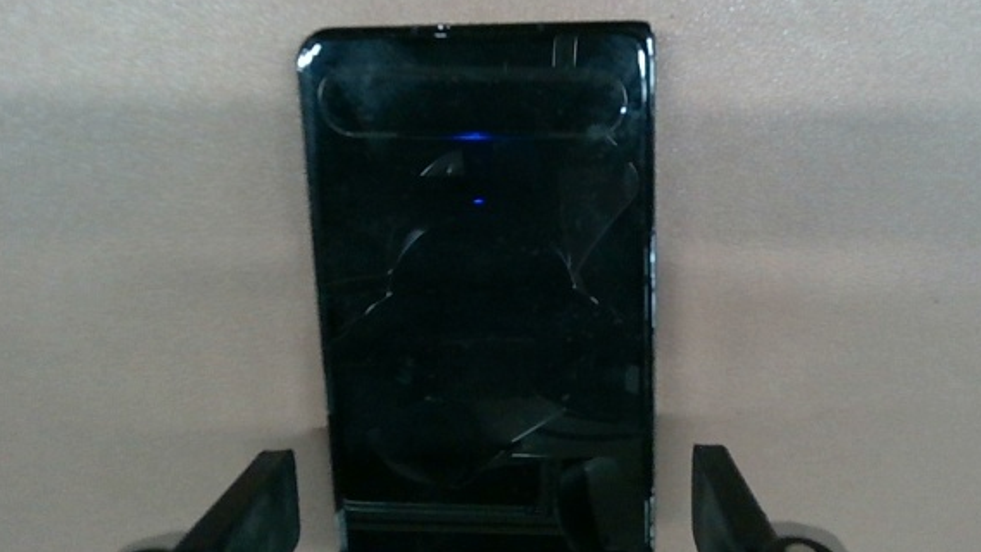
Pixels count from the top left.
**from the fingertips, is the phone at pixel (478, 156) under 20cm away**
yep

